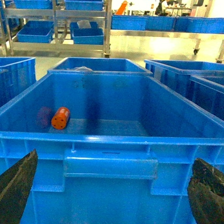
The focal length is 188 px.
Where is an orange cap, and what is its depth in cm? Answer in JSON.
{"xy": [61, 118], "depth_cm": 55.0}
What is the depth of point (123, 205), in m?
0.24
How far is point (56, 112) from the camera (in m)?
0.57
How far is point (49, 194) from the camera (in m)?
0.24
